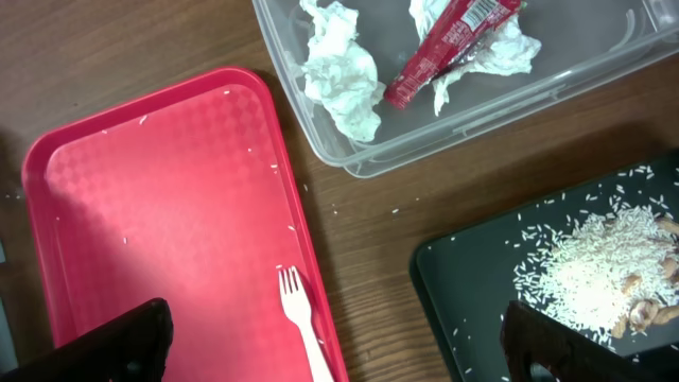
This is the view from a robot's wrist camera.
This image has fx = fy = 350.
> please estimate depth for the spot at pixel x=367, y=247
(Unit: cm) Digits only.
33.0
> Less than 50 cm between the lens and the spot at pixel x=515, y=250? True or false?
True
> I need to know which is nearer the camera, the spot at pixel x=76, y=245 or the spot at pixel x=666, y=173.
spot at pixel x=666, y=173
> What's the z-distance of the spot at pixel x=446, y=277 from the camera? (Unit: cm) Digits only.
31.6
> Is the camera more than 20 cm away from the spot at pixel x=316, y=309? True or false?
True
> Tell me the distance from the camera to the spot at pixel x=528, y=193. (Unit: cm) Digits only.
31.1
